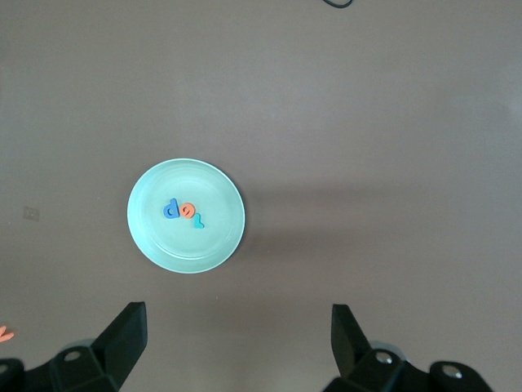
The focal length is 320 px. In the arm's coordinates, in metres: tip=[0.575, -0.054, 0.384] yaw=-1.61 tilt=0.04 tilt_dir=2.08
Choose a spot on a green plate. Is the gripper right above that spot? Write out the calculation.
Green plate: at (183, 249)
Where the gripper would land: (262, 201)
Gap right in the picture ≈ -0.140 m
Gap up in the picture ≈ -0.086 m
Picture right, in the arm's axes = (cos(yaw), sin(yaw)) = (cos(-1.61), sin(-1.61)) = (-0.039, -0.999)
Picture up, in the arm's axes = (-sin(yaw), cos(yaw)) = (0.999, -0.039)
Move = gap right * picture right + gap up * picture up = -0.140 * (-0.039, -0.999) + (-0.086) * (0.999, -0.039) = (-0.080, 0.143) m
Goal = tip + move = (0.575, -0.054) + (-0.080, 0.143) = (0.495, 0.089) m
Length of the move = sqrt((-0.080)^2 + 0.143^2) = 0.164 m
Lined up (within 0.02 m)? 0.164 >= 0.02, so no
